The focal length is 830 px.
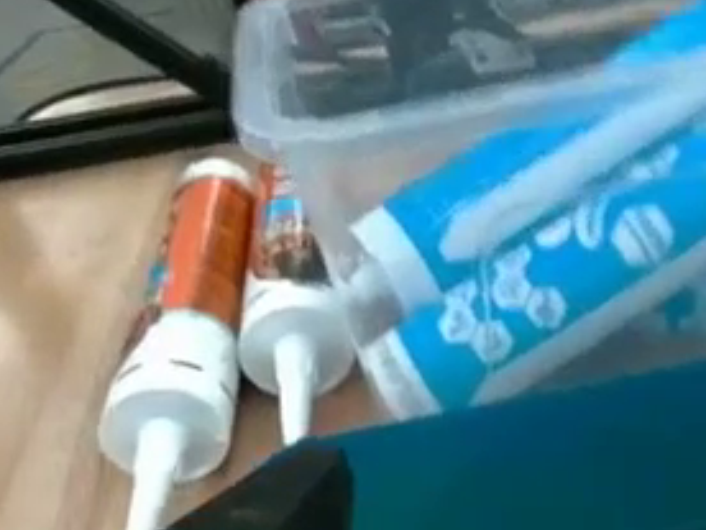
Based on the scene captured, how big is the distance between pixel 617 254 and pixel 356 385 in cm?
14.7

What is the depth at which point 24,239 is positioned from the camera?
0.56 m

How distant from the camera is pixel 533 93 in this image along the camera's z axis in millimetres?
226

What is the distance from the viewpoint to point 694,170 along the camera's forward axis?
0.25 metres

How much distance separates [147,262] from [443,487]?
31.2cm

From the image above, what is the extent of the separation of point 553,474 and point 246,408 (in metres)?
0.17

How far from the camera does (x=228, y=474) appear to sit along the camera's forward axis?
33.5cm

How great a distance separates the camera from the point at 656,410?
22.7 cm

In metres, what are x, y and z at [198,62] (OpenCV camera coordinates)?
(-0.109, -0.145, 0.631)

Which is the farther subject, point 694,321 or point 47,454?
point 47,454

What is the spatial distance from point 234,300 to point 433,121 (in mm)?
178

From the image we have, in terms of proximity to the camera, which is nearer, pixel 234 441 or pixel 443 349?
pixel 443 349

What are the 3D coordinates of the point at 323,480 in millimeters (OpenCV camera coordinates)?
(-3, 23, 87)

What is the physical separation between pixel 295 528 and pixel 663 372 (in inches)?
6.68

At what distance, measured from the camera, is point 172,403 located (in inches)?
12.62

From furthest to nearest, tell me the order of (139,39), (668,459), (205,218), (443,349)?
(139,39), (205,218), (443,349), (668,459)

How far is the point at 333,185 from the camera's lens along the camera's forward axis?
9.60 inches

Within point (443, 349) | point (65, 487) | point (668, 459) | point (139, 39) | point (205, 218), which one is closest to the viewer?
point (668, 459)

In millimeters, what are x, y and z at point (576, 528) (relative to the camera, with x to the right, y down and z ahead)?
(71, 83, 251)

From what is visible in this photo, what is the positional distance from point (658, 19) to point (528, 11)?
0.211 feet

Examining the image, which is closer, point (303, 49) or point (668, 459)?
point (668, 459)

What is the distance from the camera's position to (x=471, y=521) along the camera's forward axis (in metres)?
0.24

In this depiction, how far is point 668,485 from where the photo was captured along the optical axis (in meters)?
0.24
